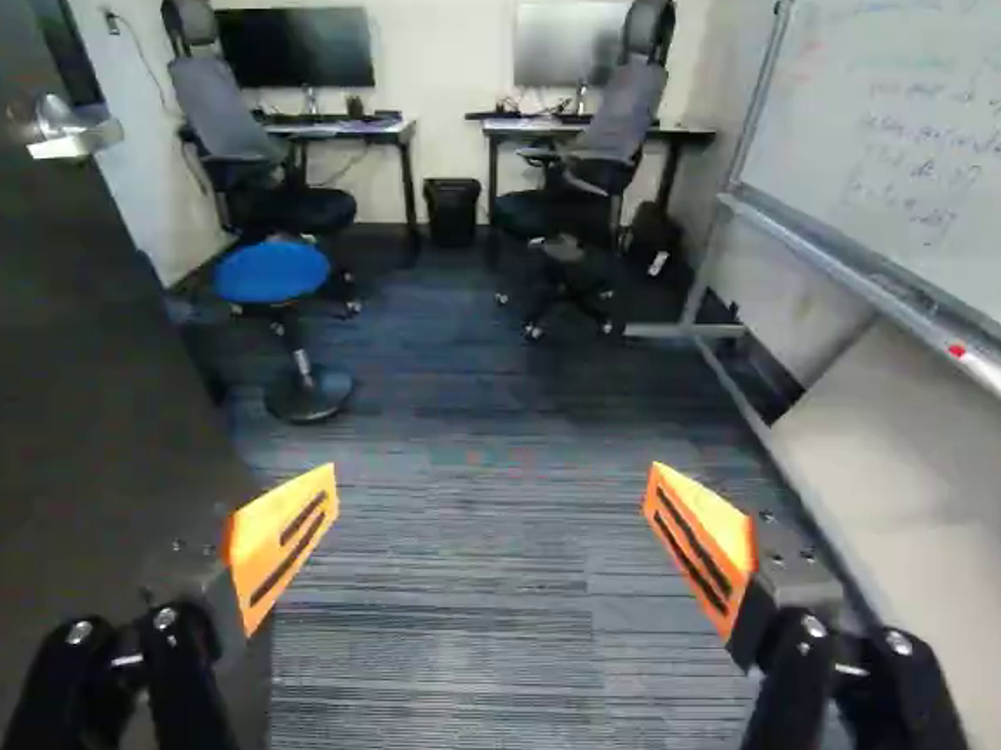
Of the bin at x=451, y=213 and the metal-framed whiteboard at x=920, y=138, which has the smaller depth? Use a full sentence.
Between the bin at x=451, y=213 and the metal-framed whiteboard at x=920, y=138, the one more in the foreground is the metal-framed whiteboard.

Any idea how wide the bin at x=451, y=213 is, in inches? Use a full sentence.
The real width of the bin at x=451, y=213 is roughly 12.1 in.

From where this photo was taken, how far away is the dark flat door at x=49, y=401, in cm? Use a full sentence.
The dark flat door at x=49, y=401 is at a depth of 44.1 cm.

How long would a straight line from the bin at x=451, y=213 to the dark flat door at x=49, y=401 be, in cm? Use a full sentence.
The Euclidean distance from the bin at x=451, y=213 to the dark flat door at x=49, y=401 measures 254.5 cm.

